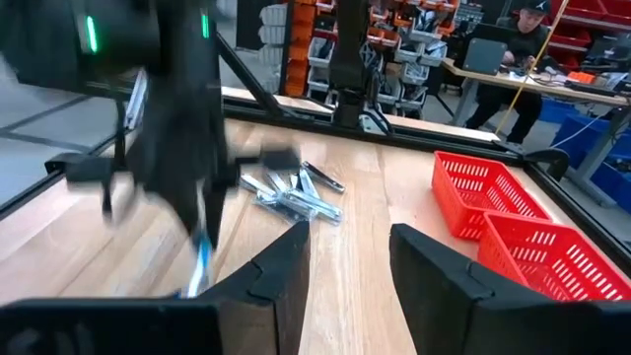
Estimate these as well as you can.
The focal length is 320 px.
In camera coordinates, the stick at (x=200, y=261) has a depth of 29.6 centimetres.
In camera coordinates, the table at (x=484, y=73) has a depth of 196.1 centimetres.
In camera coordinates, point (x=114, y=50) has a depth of 18.2 centimetres.
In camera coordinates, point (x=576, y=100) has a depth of 203.4 centimetres.
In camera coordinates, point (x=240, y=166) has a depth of 26.4 centimetres.
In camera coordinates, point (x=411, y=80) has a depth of 210.3 centimetres.
